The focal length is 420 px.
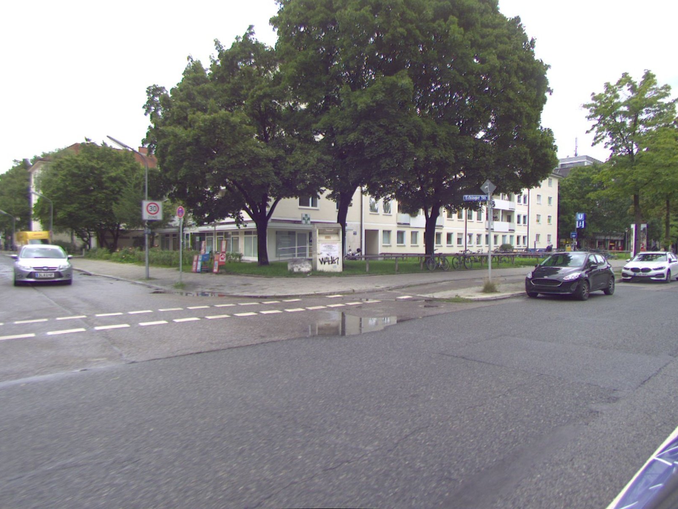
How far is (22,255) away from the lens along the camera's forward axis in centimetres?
1530

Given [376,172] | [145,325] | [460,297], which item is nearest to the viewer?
[145,325]

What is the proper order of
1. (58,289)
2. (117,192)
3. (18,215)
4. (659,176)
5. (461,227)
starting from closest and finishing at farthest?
(58,289), (659,176), (117,192), (461,227), (18,215)

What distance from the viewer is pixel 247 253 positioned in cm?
3436

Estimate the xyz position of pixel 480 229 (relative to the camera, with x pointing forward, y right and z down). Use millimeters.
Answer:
(53162, 17708, -3019)

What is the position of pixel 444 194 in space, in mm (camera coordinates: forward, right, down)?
(21246, 5312, -2914)

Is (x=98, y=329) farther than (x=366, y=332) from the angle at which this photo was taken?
No

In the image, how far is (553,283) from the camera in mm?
12897

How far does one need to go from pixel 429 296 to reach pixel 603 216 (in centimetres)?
7295

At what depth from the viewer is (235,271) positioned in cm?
1958

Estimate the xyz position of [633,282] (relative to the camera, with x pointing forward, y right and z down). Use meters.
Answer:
(19.19, 13.19, 1.20)

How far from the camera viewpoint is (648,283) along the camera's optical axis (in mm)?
18558

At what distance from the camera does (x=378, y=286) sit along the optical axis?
14921mm

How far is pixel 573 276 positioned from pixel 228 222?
2982 centimetres

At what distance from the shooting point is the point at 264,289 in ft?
47.8

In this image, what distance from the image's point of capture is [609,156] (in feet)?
91.5

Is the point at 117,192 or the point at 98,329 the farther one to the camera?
the point at 117,192

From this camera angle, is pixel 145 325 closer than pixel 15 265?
Yes

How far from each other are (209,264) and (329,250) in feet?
30.5

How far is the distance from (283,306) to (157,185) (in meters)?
13.9

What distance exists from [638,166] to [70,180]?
153 ft

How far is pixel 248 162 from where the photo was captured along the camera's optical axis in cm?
1632

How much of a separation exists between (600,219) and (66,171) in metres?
78.6
